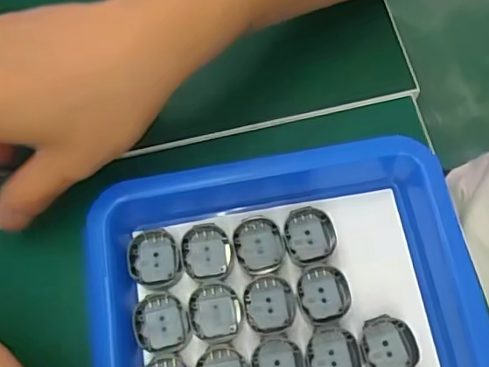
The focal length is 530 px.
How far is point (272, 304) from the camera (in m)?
0.253
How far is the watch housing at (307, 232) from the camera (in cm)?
26.9
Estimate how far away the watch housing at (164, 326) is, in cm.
25.3
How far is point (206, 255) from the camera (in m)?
0.264
